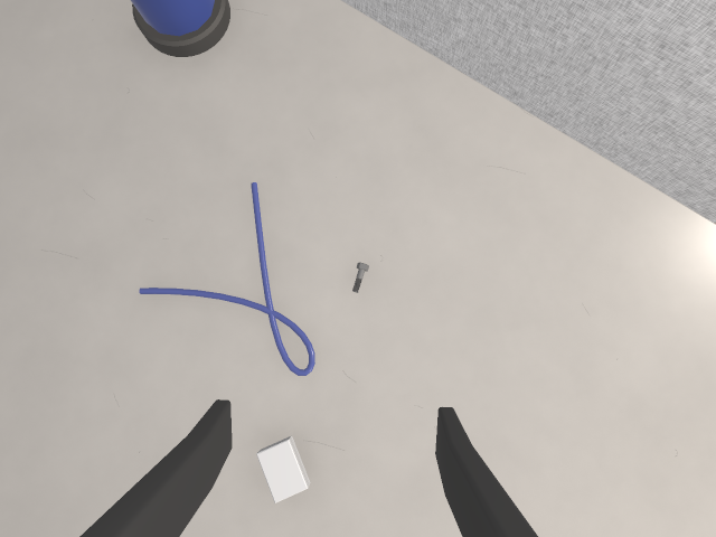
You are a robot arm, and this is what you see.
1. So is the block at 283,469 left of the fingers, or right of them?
Left
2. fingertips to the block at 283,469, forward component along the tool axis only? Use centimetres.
About 18.1 centimetres
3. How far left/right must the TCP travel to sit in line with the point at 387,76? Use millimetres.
Right: 30 millimetres
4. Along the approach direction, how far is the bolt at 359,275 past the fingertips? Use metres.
About 0.250 metres
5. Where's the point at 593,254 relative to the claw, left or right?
Right
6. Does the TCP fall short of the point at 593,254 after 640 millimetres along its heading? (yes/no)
No
